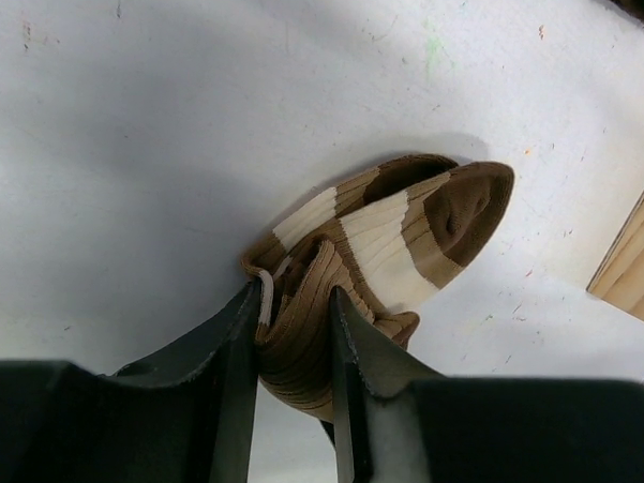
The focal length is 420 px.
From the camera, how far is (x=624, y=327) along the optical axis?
1.440 feet

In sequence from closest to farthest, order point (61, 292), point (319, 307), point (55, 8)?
point (55, 8)
point (61, 292)
point (319, 307)

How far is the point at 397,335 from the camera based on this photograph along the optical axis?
0.179 m

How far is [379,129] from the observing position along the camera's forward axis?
15.7 centimetres

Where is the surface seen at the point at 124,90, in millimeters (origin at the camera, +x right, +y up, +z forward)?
(-51, 39, 107)

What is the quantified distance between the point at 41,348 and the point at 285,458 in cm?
13.8

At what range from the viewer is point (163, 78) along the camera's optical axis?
4.35 inches

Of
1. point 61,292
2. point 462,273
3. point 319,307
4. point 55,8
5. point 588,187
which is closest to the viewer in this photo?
point 55,8

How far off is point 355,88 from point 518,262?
17.1cm

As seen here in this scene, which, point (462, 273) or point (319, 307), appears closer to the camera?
point (319, 307)

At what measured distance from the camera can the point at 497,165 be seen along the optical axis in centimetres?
17.5

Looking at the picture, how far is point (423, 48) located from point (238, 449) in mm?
142

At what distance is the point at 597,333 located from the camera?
15.80 inches

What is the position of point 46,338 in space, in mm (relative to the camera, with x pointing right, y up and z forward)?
(-83, -29, 123)

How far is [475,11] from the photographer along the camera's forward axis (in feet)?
0.514

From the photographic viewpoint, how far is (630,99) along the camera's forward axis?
0.246 meters

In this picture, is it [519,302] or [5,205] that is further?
[519,302]

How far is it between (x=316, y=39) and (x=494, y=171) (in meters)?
0.093

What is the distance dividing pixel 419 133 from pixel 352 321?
9.4cm

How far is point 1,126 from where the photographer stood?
0.316 ft

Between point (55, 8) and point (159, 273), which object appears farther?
point (159, 273)

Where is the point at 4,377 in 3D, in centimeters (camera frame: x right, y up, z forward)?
(-2.6, -1.1, 3.3)

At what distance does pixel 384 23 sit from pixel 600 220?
0.241 m
